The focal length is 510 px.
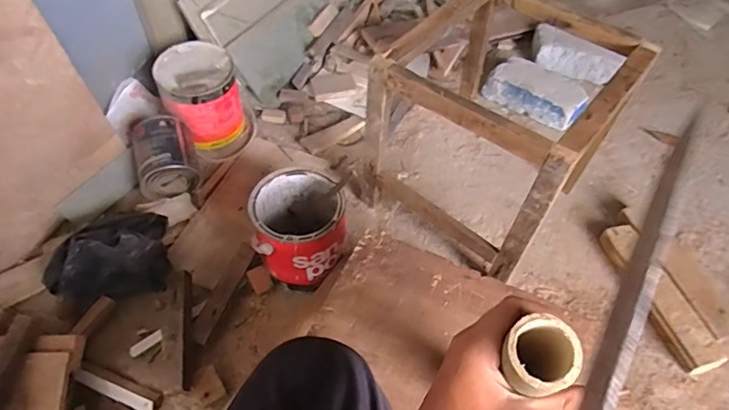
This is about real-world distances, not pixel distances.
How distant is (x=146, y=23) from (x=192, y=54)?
0.14 m

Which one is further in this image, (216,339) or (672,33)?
(672,33)

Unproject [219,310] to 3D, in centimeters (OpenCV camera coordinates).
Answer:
(-23.7, 17.3, 83.0)

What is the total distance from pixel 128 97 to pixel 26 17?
0.31 m

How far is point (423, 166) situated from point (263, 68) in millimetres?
417

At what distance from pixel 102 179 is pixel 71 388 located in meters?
0.39

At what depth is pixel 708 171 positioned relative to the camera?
106.3cm

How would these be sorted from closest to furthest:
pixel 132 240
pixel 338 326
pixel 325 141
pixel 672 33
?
pixel 338 326, pixel 132 240, pixel 325 141, pixel 672 33

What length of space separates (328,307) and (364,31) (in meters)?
0.85

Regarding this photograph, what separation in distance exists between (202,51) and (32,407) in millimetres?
676

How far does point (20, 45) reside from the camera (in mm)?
800

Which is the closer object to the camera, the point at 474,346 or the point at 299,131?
the point at 474,346

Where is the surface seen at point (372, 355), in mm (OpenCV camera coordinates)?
(9, 174, 590)

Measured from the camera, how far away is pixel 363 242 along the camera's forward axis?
68.1cm

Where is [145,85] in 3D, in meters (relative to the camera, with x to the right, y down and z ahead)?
(-0.474, -0.257, 1.098)

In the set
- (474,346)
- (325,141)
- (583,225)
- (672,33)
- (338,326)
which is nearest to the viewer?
(474,346)

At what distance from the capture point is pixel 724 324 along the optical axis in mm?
820

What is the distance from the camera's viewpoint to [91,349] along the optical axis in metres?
0.81

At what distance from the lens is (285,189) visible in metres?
0.89

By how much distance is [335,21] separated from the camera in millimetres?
1250

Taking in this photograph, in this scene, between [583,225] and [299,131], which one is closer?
[583,225]

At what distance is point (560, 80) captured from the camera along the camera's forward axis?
1.15m

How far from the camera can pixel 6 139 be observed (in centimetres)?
83.5
